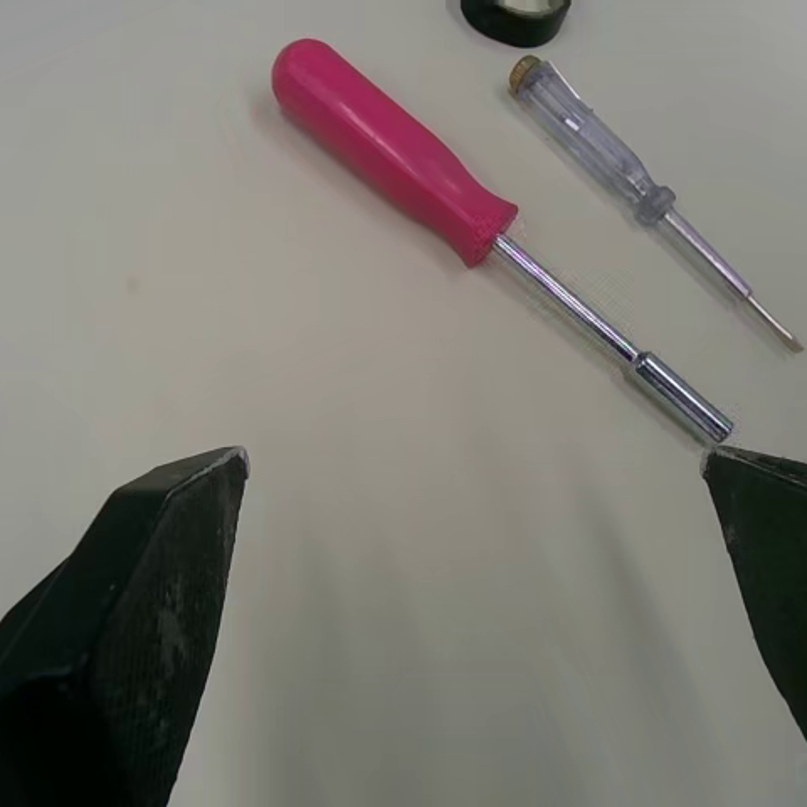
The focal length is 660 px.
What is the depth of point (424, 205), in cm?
19.5
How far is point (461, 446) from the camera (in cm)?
18.3
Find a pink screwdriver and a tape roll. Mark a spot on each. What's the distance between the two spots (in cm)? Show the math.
Pink screwdriver: pixel (323, 93), depth ≈ 19.1 cm
Tape roll: pixel (525, 24), depth ≈ 23.4 cm
Difference across the image ≈ 8.0 cm
Depth difference = 23.4 - 19.1 = 4.3 cm
Distance = √(difference across the image² + depth difference²) = √(8.0² + 4.3²) = 9.1 cm
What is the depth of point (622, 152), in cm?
22.2
